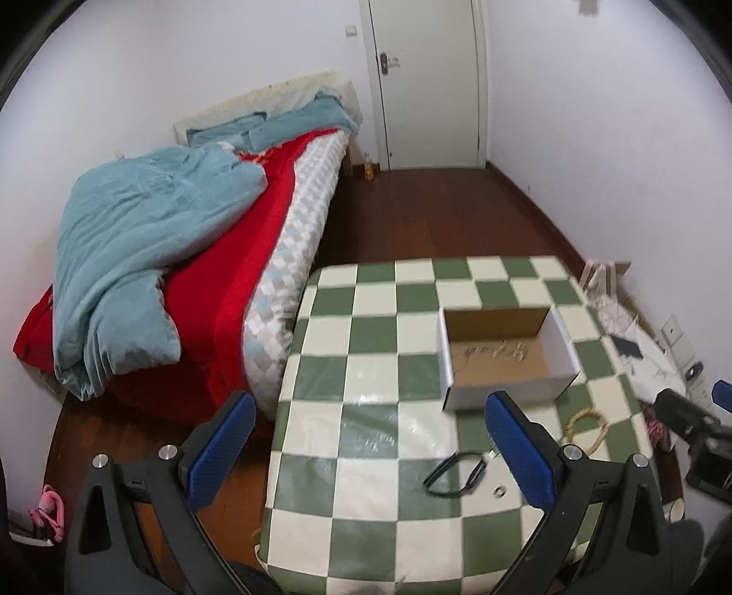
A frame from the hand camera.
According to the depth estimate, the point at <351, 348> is 43.8 centimetres from the camera.
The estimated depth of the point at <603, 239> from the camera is 88.4 centimetres.
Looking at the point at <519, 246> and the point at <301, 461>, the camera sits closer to the point at <301, 461>.
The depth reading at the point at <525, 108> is 121.5 centimetres.
